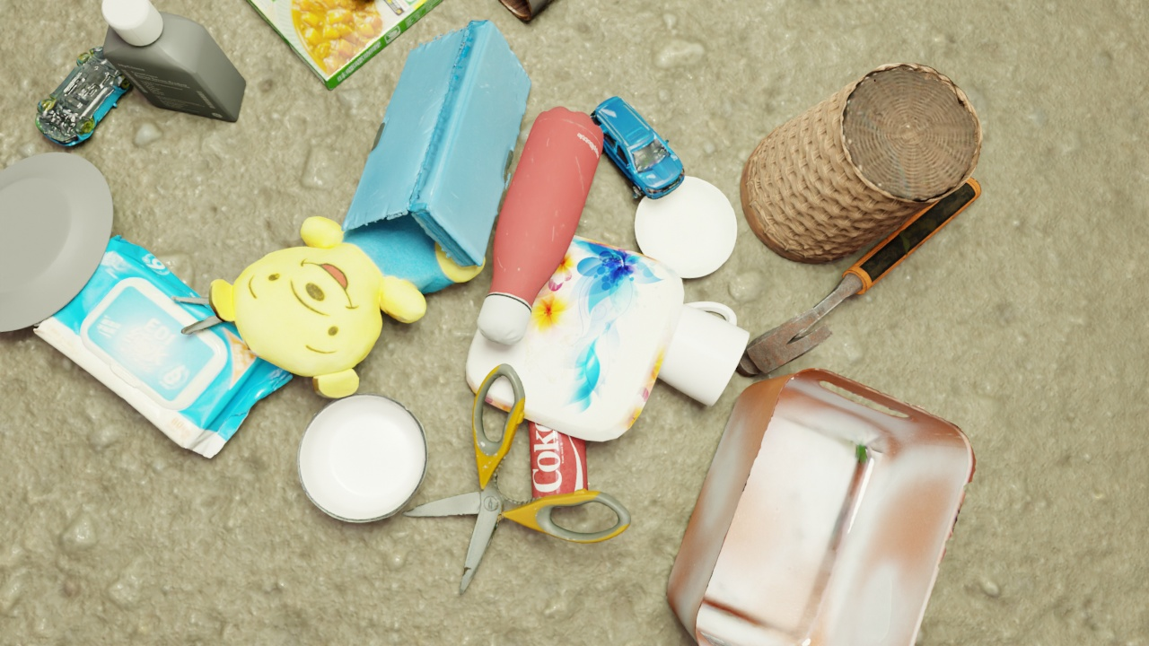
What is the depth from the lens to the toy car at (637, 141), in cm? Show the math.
Opposite edges: (605, 100), (667, 194)
True span across the view ~ 11.2 cm
Apparent span = sqrt((667 - 605)**2 + (194 - 100)**2) = 113 px
Focal length ~ 820 px
Depth = focal length * true span / apparent span = 820 * 11.2 / 113 = 81.3 cm
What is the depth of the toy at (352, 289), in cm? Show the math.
Opposite edges: (268, 360), (413, 223)
True span across the view ~ 18.2 cm
Apparent span = sqrt((413 - 268)**2 + (360 - 223)**2) = 199 px
Depth = focal length * true span / apparent span = 820 * 18.2 / 199 = 75.0 cm
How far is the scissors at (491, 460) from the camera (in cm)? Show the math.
Opposite edges: (490, 370), (621, 532)
True span across the view ~ 19.0 cm
Apparent span = sqrt((621 - 490)**2 + (532 - 370)**2) = 208 px
Depth = focal length * true span / apparent span = 820 * 19.0 / 208 = 74.9 cm
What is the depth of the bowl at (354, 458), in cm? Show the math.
Opposite edges: (297, 458), (427, 458)
True span across the view ~ 11.9 cm
Apparent span = 427 - 297 = 130 px
Depth = focal length * true span / apparent span = 820 * 11.9 / 130 = 75.1 cm
